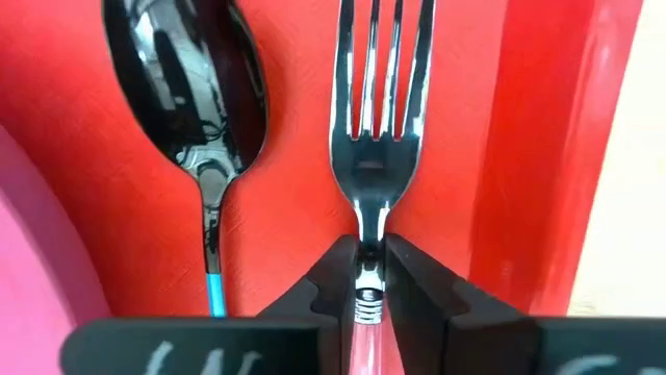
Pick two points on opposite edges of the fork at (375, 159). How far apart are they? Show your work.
Physical size ≈ 2.5 cm
Opposite edges: (330, 155), (416, 163)
Apparent size = sqrt((416 - 330)^2 + (163 - 155)^2) = 86 px
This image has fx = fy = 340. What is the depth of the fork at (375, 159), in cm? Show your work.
Distance from the camera = focal length * physical size / apparent size = 340 * 2.5 / 86 = 9.9 cm
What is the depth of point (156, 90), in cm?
8.7
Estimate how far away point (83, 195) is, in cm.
12.0
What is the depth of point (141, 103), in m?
0.091
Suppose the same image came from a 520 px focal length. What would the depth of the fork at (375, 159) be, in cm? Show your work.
Distance from the camera = focal length * physical size / apparent size = 520 * 2.5 / 86 = 15.1 cm
